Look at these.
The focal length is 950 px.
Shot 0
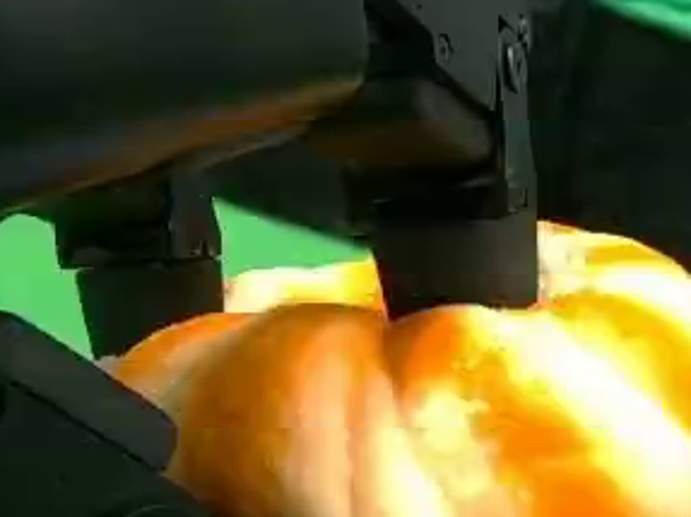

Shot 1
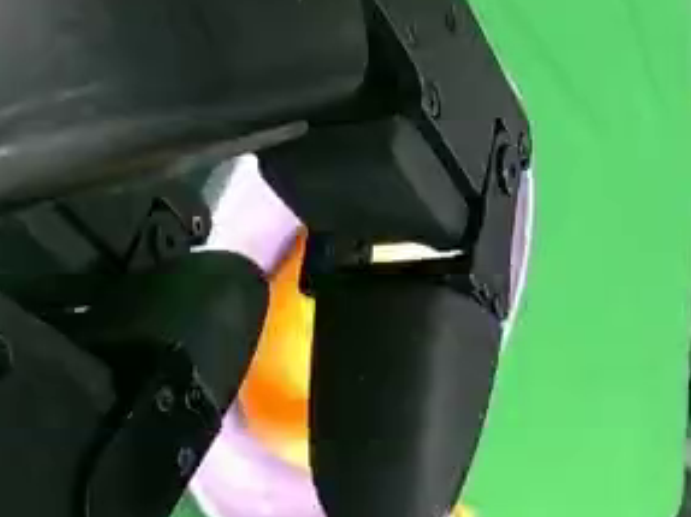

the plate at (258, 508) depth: 35 cm
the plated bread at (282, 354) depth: 32 cm
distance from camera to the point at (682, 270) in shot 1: 66 cm
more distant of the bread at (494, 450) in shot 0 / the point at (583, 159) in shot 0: The point at (583, 159) in shot 0
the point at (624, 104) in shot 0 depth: 75 cm
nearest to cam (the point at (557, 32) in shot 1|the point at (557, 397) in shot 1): The point at (557, 32) in shot 1
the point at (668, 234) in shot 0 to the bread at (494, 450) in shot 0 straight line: 70 cm
